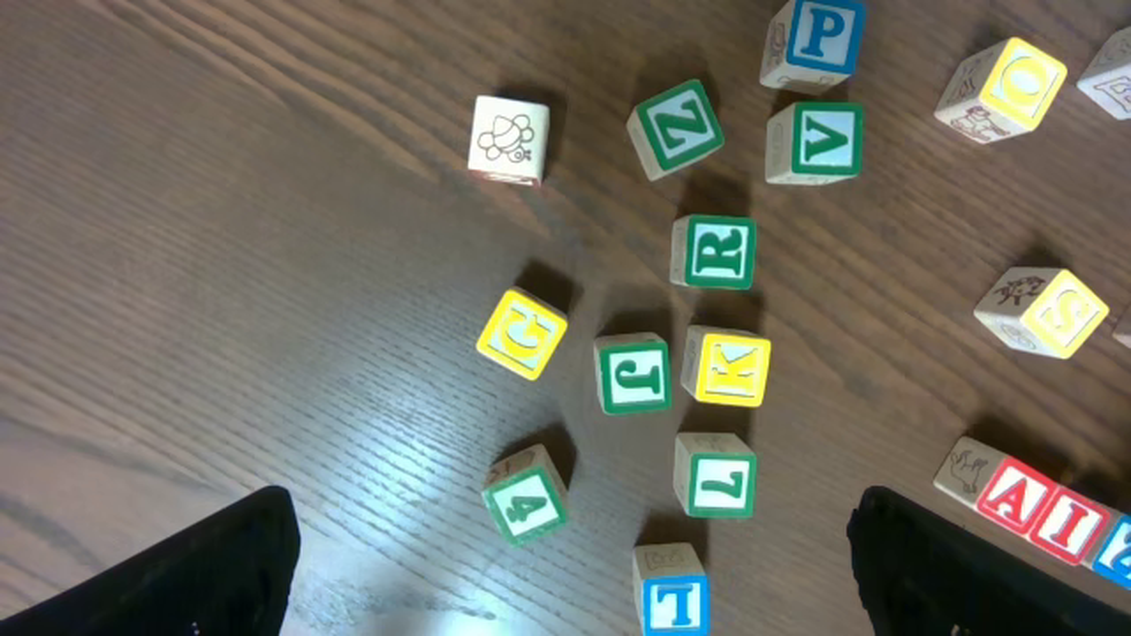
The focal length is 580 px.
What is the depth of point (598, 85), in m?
0.265
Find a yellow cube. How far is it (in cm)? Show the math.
Pixel: (523, 333)
Edge pixels: (503, 366), (539, 303)
Size in pixels = sqrt((539 - 503)^2 + (366 - 303)^2) = 73 px
True size: about 3.1 cm
Distance = focal length * true size / size in pixels = 580 * 3.1 / 73 = 24.6 cm
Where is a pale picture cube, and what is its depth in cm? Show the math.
Pixel: (513, 122)
Edge pixels: (504, 180), (514, 101)
Size in pixels = sqrt((514 - 504)^2 + (180 - 101)^2) = 80 px
True size: about 3.2 cm
Distance = focal length * true size / size in pixels = 580 * 3.2 / 80 = 23.2 cm
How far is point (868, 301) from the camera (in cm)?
27.8
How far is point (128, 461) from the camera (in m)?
0.275
